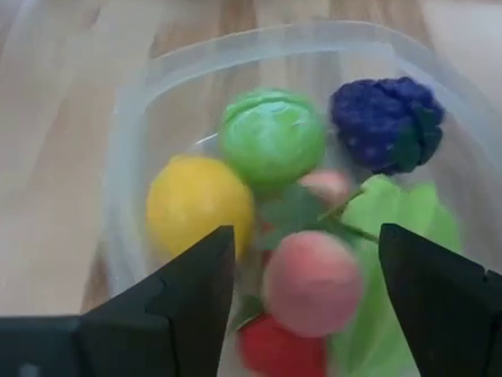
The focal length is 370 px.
Compute the distance from the fingertips to the pink peach at <311, 283>. A rough figure will do. About 2 centimetres.
